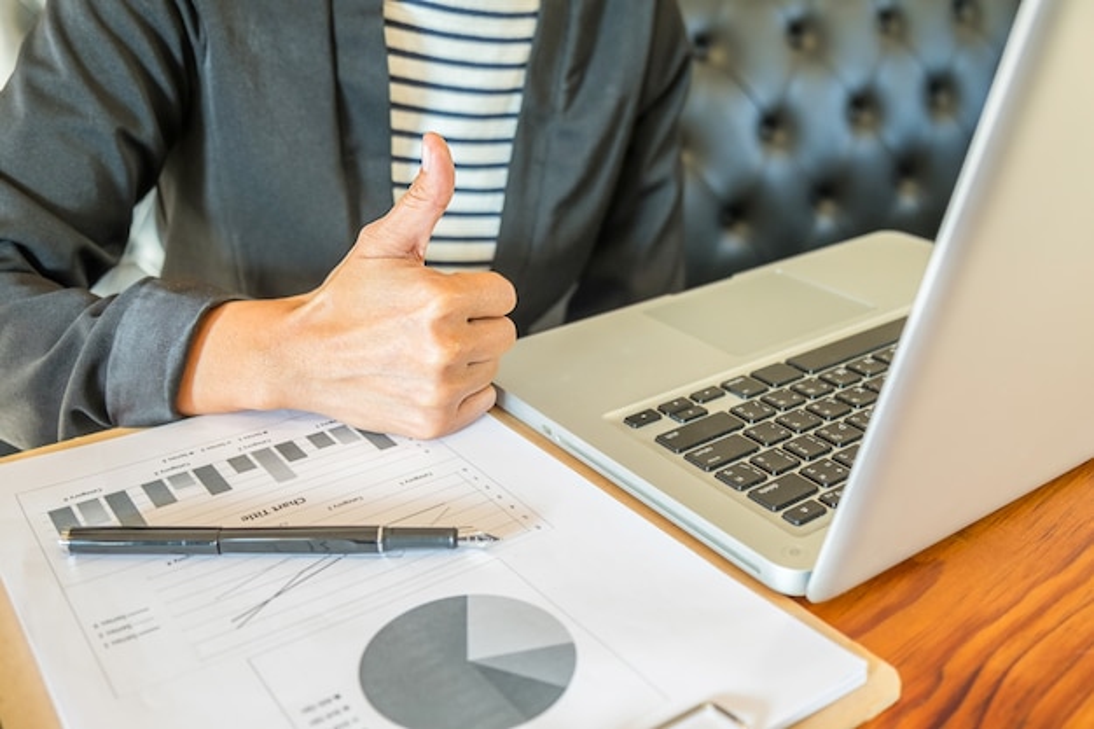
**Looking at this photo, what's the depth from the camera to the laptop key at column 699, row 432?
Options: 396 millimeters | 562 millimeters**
562 millimeters

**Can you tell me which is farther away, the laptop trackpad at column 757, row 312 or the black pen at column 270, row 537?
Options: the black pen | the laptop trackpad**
the laptop trackpad

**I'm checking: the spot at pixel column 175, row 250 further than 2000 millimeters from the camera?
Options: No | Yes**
No

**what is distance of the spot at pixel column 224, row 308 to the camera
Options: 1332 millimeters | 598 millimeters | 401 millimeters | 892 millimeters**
598 millimeters

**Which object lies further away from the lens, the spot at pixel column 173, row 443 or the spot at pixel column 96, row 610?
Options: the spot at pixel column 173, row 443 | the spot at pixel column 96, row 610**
the spot at pixel column 173, row 443

